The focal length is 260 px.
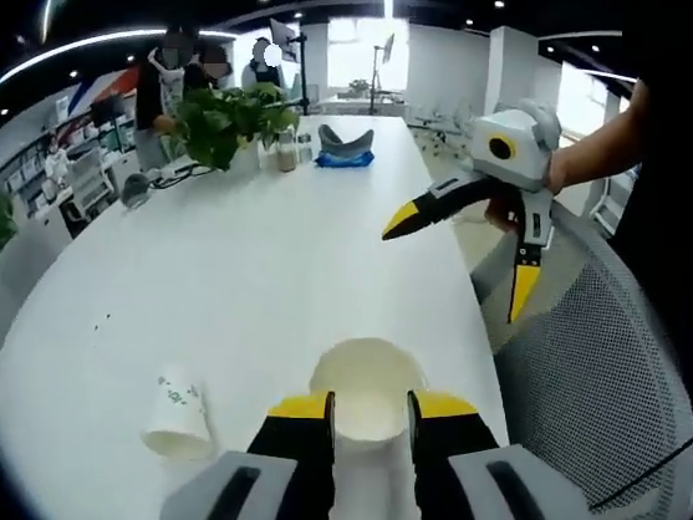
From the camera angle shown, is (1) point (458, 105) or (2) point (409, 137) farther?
(1) point (458, 105)

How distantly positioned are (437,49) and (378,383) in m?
5.90

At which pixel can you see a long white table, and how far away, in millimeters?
(213, 280), 378 millimeters

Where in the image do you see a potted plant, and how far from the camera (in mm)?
(227, 113), 554 mm

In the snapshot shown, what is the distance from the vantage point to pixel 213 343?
286mm

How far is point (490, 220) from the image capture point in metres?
0.26

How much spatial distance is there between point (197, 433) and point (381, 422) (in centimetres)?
15.6

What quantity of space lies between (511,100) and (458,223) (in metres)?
3.52

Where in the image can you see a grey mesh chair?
[587, 393]

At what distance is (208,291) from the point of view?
358mm

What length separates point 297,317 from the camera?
0.32 meters

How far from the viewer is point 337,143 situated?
0.72 m

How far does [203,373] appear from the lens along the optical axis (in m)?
0.25

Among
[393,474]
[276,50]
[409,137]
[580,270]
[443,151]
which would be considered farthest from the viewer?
[443,151]

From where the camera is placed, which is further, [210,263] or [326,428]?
[210,263]

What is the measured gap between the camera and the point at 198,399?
193 millimetres

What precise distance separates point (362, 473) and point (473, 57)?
6097 mm

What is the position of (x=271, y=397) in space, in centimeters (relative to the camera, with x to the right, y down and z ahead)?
(-8.0, 14.0, 23.7)

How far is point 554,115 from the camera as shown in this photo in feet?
0.50

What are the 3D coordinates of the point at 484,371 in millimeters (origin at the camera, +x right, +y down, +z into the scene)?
(154, 126, 249)
